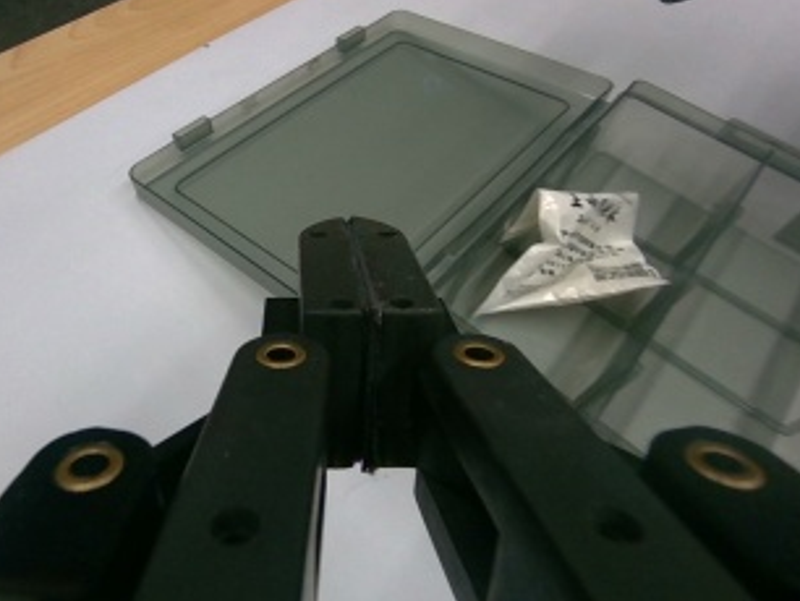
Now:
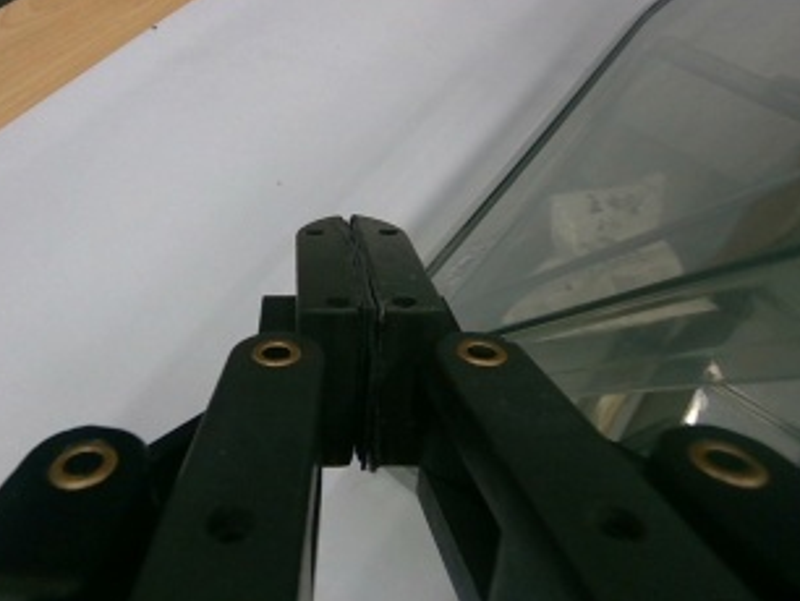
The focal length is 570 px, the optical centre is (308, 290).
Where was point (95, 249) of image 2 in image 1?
[151, 219]
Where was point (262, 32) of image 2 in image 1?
[300, 57]
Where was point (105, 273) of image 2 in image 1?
[159, 238]
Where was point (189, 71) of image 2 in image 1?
[236, 83]
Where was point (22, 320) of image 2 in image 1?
[86, 270]
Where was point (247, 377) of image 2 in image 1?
on the gripper
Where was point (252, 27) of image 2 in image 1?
[291, 52]
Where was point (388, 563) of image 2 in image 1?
[395, 485]
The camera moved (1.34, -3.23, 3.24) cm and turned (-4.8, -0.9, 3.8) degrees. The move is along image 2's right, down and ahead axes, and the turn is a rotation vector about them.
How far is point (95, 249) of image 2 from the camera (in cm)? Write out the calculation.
In image 1: (151, 219)
Lens distortion: small
Corrected for the turn = (151, 219) rotated by (4.8, 0.9, -3.8) degrees = (153, 181)
Shift in y = 181 − 249 = -68 px
Pixels from centre = 181 − 290 = -109 px
Depth = (focal length × move down − pixels from centre × move ahead) ÷ shift = (570 × (-3.23) − (-109) × 3.24) ÷ (-68) = (-1841.1 − (-353.16)) ÷ (-68) = -1487.94 ÷ (-68) = 21.9 cm
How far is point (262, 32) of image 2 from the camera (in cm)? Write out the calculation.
In image 1: (300, 57)
Lens distortion: small
Corrected for the turn = (300, 57) rotated by (4.8, 0.9, -3.8) degrees = (291, 0)
Shift in y = 0 − 32 = -32 px
Pixels from centre = 0 − 290 = -290 px
Depth = (focal length × move down − pixels from centre × move ahead) ÷ shift = (570 × (-3.23) − (-290) × 3.24) ÷ (-32) = (-1841.1 − (-939.6)) ÷ (-32) = -901.5 ÷ (-32) = 28.2 cm
